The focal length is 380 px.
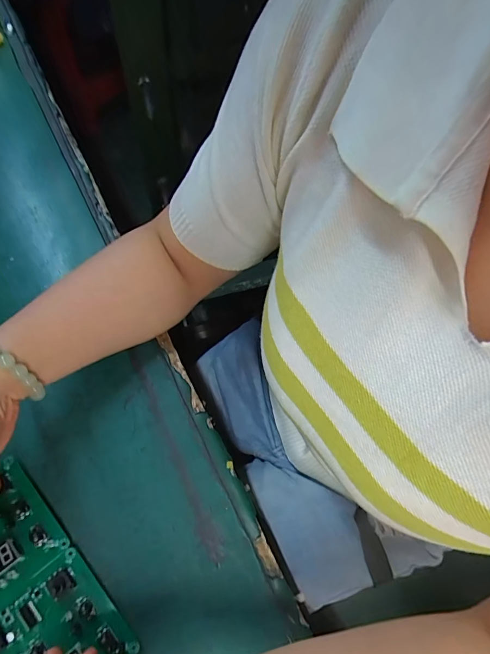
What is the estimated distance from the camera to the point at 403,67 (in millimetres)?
182

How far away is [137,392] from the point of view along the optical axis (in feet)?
1.225

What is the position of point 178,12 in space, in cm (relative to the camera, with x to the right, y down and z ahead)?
(-5.5, -25.2, 33.4)

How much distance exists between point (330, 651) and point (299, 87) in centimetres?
34.0

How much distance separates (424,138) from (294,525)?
0.364 m

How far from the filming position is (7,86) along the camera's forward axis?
507 mm

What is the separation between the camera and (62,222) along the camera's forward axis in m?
0.434

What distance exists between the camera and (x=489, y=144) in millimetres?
165

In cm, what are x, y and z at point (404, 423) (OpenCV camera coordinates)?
(8.8, 5.5, 21.5)

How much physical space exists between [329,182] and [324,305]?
0.068 m

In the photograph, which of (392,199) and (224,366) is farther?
(224,366)

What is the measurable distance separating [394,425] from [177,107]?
36.3 centimetres

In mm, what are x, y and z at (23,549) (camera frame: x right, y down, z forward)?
(-190, 191, 298)

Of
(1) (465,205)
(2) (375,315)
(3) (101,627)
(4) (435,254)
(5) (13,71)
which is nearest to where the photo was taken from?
(1) (465,205)

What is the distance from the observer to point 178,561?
31.8cm

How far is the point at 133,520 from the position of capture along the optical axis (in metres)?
0.326

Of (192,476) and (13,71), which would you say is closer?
(192,476)

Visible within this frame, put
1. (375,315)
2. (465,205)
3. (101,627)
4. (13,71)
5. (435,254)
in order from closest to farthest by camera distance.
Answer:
(465,205) < (435,254) < (375,315) < (101,627) < (13,71)

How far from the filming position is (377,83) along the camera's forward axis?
0.189 meters

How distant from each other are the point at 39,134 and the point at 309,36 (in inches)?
16.11

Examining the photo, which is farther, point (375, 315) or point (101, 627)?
point (101, 627)

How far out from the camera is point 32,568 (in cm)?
29.3

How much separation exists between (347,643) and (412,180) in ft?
0.939
